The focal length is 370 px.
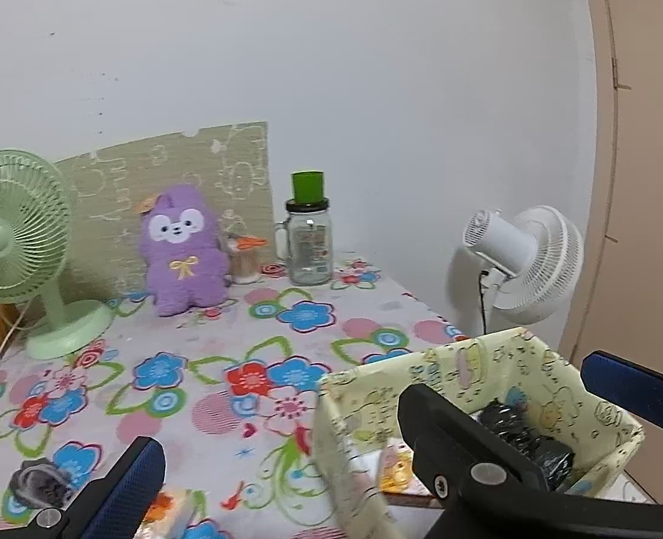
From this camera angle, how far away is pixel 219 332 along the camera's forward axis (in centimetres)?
49.1

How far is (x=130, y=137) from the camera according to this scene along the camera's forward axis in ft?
1.826

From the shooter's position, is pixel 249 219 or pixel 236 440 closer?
pixel 236 440

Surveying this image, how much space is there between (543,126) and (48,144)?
1.180 meters

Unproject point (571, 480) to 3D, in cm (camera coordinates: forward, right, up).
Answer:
(21.5, 19.9, -15.8)

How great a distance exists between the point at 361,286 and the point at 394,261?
256 millimetres

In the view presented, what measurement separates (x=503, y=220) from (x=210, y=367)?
2.130 feet

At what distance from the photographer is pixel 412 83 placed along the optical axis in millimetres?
720

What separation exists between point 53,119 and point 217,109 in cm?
30.7

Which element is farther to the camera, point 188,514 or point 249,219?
point 249,219

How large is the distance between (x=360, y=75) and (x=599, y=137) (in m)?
0.836

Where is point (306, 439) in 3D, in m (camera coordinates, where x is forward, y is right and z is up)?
(0.308, -0.022, -0.153)

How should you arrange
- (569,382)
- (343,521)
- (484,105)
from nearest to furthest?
(343,521) → (569,382) → (484,105)

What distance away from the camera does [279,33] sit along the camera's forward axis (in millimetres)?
591

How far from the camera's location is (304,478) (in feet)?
0.873

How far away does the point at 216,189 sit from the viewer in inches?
25.59

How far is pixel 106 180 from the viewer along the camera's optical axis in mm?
561

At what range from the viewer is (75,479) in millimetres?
242

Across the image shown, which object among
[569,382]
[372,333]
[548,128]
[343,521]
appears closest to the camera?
[343,521]

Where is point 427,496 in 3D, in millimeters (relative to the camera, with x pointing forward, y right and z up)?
(215, 69, -154)

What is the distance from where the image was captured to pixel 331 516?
0.231m

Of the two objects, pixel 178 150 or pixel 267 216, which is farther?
pixel 267 216

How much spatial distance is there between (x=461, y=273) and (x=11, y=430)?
99.6cm
